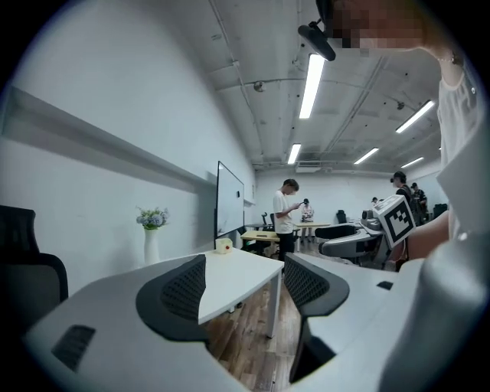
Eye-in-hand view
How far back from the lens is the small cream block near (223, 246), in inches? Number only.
36
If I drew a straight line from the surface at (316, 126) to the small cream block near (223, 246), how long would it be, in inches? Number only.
155
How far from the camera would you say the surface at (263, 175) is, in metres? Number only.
5.64
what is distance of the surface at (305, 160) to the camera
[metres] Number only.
4.48
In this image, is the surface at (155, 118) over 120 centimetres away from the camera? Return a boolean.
False
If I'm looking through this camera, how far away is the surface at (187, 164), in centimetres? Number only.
105
